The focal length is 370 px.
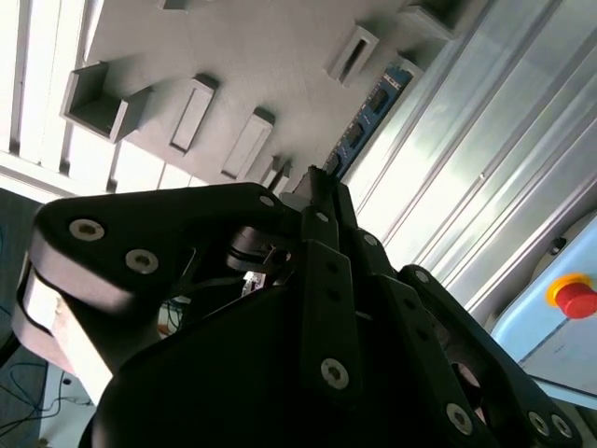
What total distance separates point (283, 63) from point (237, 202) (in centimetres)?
18.1

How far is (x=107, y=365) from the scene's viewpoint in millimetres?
65

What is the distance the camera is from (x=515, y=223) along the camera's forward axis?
323 millimetres

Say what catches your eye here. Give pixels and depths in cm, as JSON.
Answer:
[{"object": "thin dark stick", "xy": [373, 112], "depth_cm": 15.7}]

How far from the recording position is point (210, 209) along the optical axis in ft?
0.33

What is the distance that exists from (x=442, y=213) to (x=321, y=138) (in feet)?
0.41

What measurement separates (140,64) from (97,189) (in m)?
0.12

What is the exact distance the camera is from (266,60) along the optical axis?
0.837 ft

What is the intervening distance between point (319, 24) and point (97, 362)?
241mm

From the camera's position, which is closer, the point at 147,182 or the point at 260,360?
the point at 260,360

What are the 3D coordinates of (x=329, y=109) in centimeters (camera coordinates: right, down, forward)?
(2.4, -8.2, 27.2)

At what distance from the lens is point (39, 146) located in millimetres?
300

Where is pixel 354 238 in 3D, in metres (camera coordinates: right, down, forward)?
(0.020, 0.006, 0.129)

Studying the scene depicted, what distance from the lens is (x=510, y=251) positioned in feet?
1.11

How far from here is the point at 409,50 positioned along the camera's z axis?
0.25 metres

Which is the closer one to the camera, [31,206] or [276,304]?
[276,304]

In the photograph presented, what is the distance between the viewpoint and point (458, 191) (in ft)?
1.01

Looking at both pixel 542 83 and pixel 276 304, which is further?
pixel 542 83
